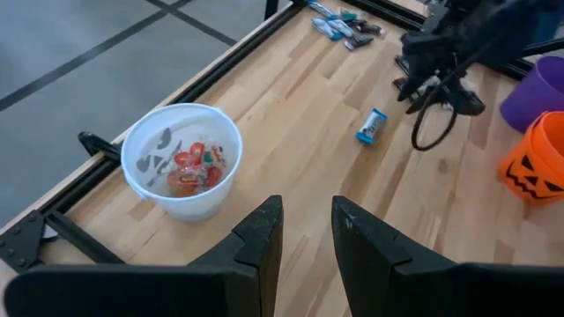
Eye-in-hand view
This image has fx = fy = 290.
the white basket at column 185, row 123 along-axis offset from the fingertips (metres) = 0.32
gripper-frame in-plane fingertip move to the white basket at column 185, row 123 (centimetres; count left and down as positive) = +16, +4
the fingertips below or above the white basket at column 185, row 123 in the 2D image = below
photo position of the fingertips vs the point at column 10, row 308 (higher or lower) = higher
